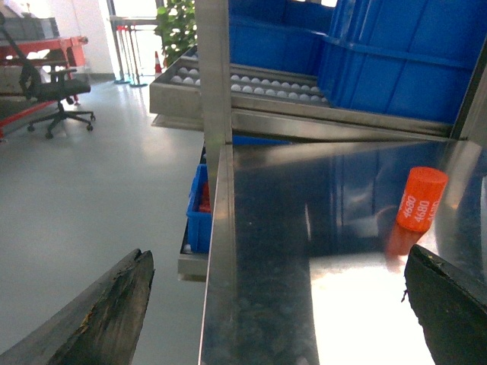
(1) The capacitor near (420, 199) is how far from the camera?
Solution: 41.4 cm
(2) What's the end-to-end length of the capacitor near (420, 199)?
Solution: 9.5 cm
